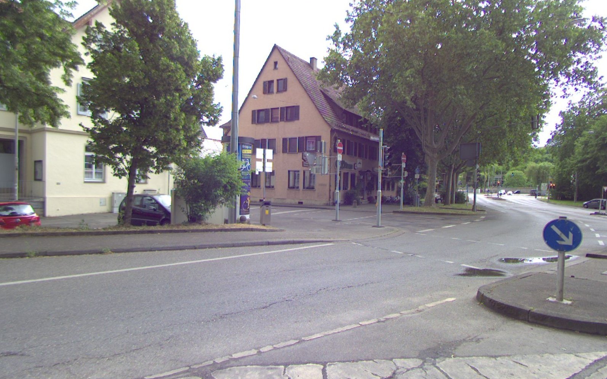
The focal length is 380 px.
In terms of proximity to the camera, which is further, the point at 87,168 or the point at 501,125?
the point at 501,125

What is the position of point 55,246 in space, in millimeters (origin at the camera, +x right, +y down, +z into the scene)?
(-5138, 1138, 7566)

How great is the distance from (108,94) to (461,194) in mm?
47933

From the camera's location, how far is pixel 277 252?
870 cm

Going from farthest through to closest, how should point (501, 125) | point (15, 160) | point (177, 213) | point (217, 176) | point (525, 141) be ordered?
point (525, 141), point (501, 125), point (15, 160), point (177, 213), point (217, 176)

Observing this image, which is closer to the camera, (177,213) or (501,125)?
(177,213)

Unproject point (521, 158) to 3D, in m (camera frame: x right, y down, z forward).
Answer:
(30.24, -4.18, 53.47)

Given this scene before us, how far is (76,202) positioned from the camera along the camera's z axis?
21.0m

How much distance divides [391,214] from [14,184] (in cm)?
2057

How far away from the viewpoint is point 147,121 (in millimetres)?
9806

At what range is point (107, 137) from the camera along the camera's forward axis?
10.3 m

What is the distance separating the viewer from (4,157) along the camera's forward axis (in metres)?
21.0

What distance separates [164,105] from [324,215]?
537 inches

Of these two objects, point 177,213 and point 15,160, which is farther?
point 15,160

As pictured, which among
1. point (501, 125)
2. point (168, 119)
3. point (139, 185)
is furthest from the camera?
point (501, 125)

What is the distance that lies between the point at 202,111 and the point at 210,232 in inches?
143

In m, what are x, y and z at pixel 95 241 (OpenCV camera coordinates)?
(-4.69, 1.12, 8.25)

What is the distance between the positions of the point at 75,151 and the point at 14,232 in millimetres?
13956

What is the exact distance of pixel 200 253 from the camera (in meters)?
8.19

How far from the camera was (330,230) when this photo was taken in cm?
1343

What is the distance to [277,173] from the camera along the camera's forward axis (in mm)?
35204

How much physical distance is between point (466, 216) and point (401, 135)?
1202 centimetres

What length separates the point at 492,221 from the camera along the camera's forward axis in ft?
65.0
